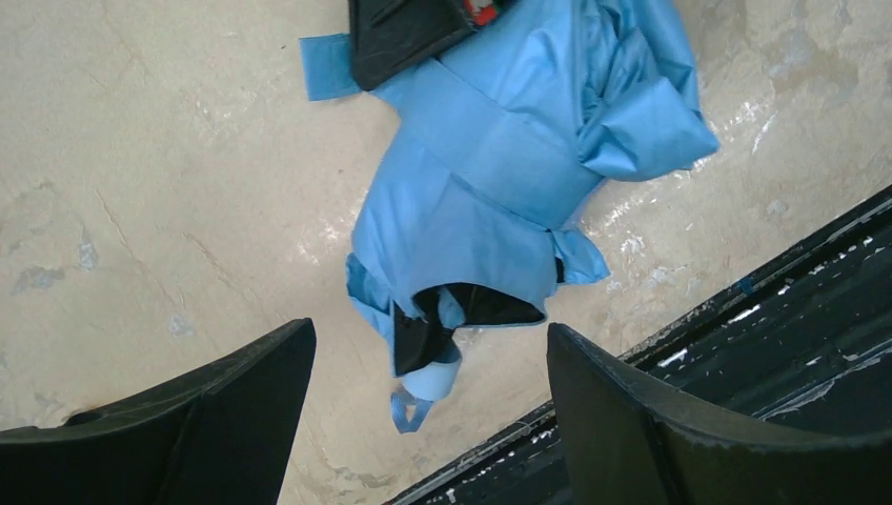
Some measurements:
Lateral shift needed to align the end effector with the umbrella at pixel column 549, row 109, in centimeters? The side-to-side move that centers the gripper on the umbrella at pixel column 549, row 109 is 4.3 centimetres to the right.
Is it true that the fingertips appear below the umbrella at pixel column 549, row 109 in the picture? Yes.
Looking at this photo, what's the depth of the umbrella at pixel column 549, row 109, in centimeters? From the lens, the umbrella at pixel column 549, row 109 is about 16.7 centimetres away.
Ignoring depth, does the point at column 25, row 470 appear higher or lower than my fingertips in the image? In the image, the point at column 25, row 470 appears lower than the fingertips.
